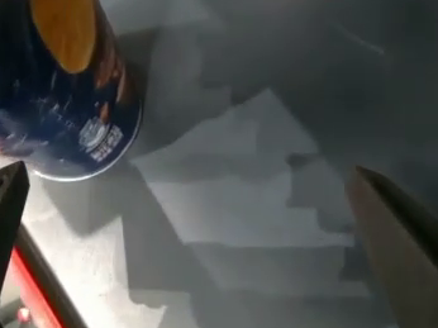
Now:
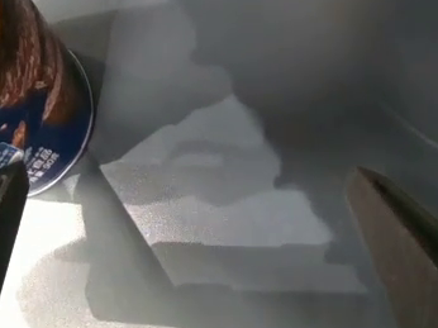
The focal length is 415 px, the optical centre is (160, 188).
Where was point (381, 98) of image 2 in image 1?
[337, 21]
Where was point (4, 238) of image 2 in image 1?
on the gripper
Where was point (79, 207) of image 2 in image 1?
hidden
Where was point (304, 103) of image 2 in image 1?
[276, 27]
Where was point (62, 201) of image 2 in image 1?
hidden
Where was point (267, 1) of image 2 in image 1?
out of view
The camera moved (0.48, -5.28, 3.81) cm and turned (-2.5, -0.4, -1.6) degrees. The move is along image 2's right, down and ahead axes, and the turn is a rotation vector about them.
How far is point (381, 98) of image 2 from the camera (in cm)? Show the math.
In image 1: (337, 21)
Lens distortion: small
With the camera's turn undone = (337, 21) rotated by (2.5, 0.4, 1.6) degrees = (349, 4)
Disparity in y = 4 - 98 = -94 px
Pixels from centre = 4 - 188 = -184 px
Depth = (focal length * move down - pixels from centre * move ahead) / disparity = (415 * (-5.28) - (-184) * 3.81) / (-94) = (-2191.2 - (-701.04)) / (-94) = -1490.16 / (-94) = 15.9 cm
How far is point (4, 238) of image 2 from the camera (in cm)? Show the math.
In image 1: it moves with the camera, so can't triangulate
Estimated depth: about 10.0 cm
